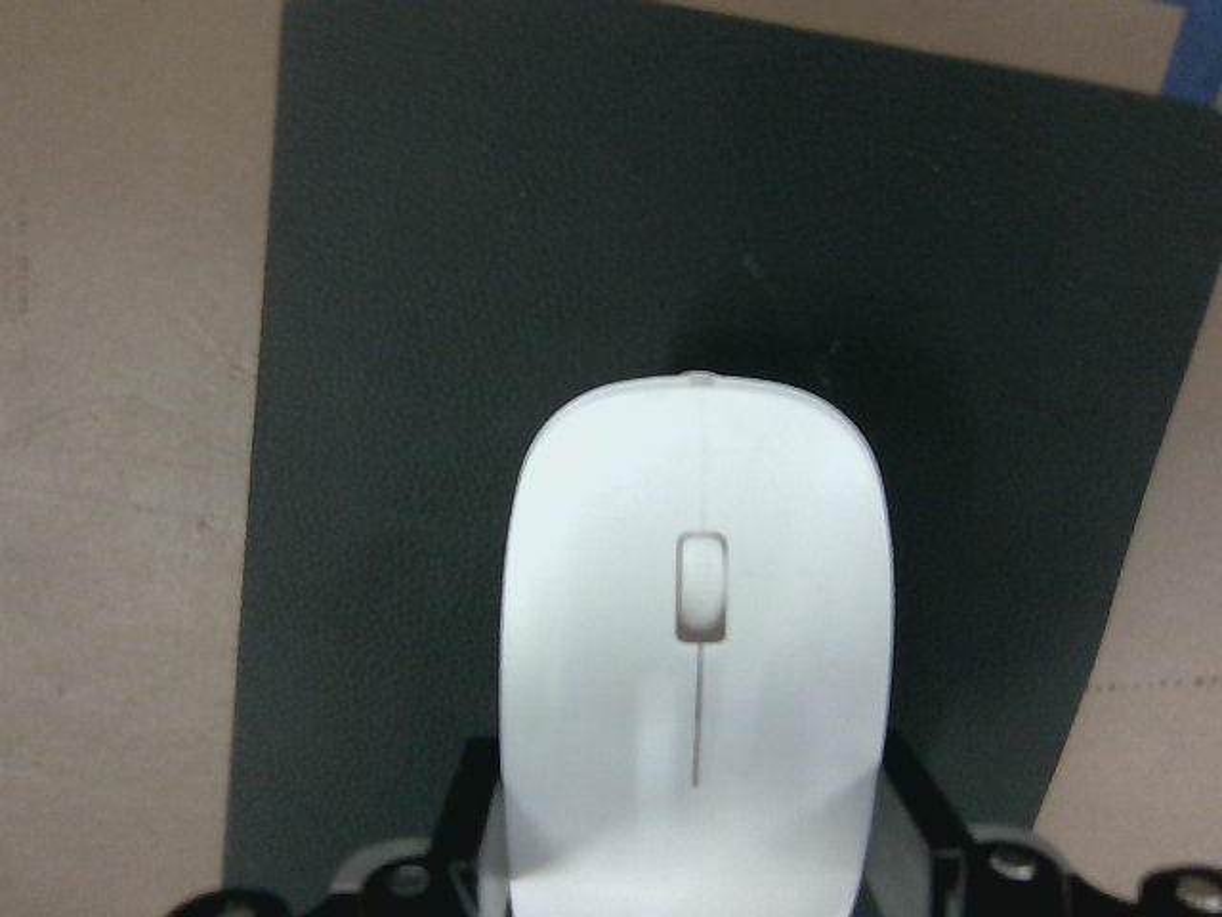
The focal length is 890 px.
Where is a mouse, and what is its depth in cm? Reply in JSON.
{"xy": [697, 593], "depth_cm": 13.7}
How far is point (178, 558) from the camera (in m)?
0.170
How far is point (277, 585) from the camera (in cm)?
17.0
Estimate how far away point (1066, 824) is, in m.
0.182
